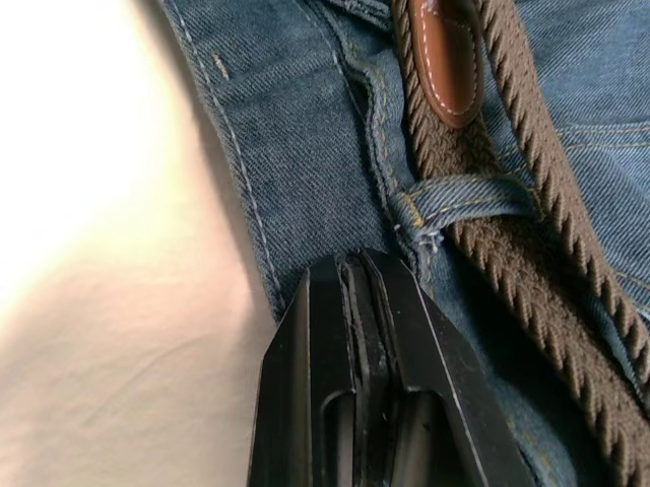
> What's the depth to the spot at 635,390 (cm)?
about 8.0cm
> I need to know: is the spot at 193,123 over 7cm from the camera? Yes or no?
yes
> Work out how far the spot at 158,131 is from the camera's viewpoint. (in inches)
about 4.2in
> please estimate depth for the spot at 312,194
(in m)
about 0.097m
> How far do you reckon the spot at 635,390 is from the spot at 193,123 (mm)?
about 120mm
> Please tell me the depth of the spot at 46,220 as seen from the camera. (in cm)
about 9.5cm
